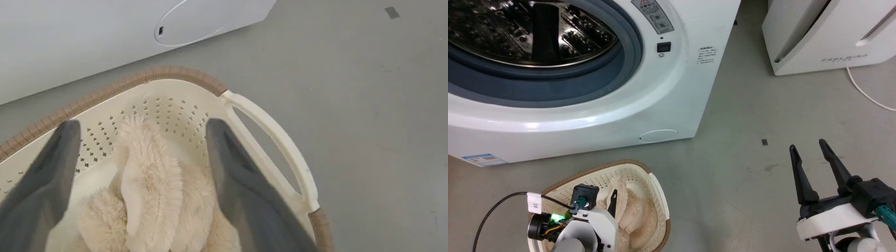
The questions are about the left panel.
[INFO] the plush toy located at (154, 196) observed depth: 10 in
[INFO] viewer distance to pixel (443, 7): 23 in
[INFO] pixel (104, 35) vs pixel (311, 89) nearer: Pixel (104, 35)
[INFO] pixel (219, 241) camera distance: 14 in
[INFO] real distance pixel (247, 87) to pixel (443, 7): 14 in
